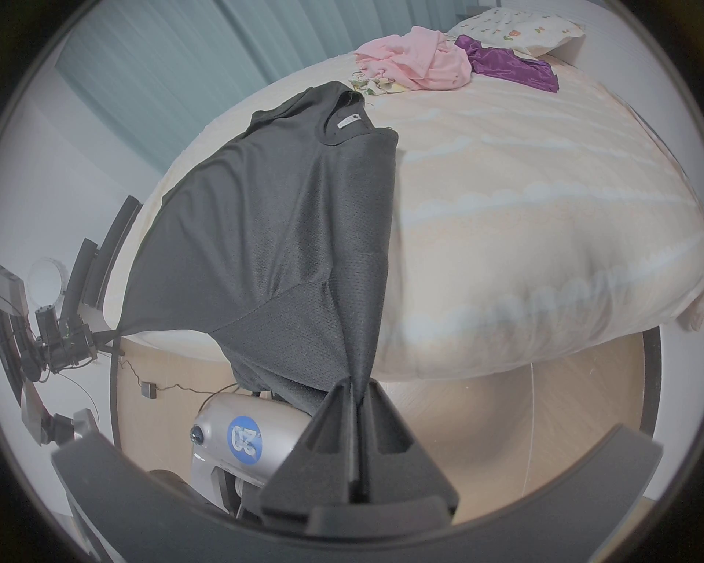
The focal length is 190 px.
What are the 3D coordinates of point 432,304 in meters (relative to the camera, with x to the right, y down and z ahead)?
(0.047, 0.013, 0.106)

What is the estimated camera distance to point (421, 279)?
112 mm

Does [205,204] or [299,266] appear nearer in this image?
[299,266]

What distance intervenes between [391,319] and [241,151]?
0.315 m

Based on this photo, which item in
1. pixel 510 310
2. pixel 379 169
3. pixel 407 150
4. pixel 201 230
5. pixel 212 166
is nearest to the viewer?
pixel 510 310

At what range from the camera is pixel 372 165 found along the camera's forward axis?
13.0 cm

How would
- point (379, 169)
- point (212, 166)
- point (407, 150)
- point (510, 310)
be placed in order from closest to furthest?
point (510, 310)
point (379, 169)
point (407, 150)
point (212, 166)

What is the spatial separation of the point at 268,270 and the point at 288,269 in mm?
23

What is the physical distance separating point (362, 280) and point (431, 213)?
73 mm

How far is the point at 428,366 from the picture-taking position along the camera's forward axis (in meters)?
0.108

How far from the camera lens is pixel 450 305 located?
0.102 m

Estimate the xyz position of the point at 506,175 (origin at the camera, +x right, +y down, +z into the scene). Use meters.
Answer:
(0.127, -0.088, 0.115)

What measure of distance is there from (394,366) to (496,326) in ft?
0.222

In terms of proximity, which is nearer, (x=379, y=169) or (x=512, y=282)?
(x=512, y=282)

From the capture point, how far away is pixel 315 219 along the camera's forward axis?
0.143m

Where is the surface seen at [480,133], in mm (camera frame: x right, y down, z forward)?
(133, -153, 140)

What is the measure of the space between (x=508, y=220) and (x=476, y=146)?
0.091 m

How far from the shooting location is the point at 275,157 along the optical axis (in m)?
0.202

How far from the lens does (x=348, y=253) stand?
113 mm

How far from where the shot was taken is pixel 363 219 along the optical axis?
0.117 meters

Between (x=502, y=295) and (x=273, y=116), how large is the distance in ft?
1.544

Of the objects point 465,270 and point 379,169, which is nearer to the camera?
point 465,270

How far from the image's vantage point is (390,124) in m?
0.185
